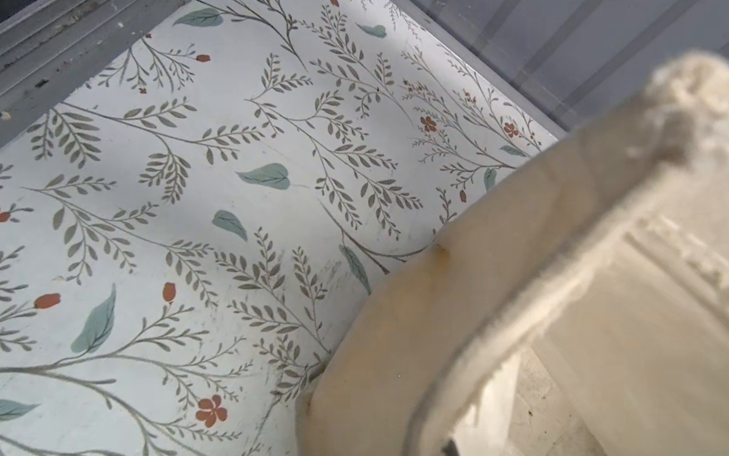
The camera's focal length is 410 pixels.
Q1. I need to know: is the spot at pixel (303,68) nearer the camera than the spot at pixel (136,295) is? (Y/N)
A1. N.

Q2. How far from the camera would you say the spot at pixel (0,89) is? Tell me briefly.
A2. Depth: 28.7 centimetres.

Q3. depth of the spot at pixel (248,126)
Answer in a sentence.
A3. It's 29.7 centimetres away.

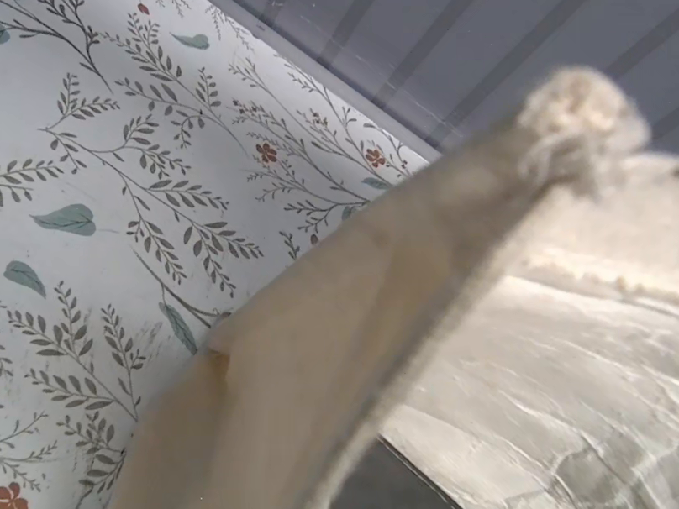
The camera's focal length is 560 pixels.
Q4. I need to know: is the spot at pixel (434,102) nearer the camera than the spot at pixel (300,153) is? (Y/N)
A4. N.

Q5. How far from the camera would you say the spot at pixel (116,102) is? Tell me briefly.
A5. Depth: 33.5 centimetres.

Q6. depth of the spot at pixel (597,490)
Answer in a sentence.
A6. It's 24.7 centimetres away.

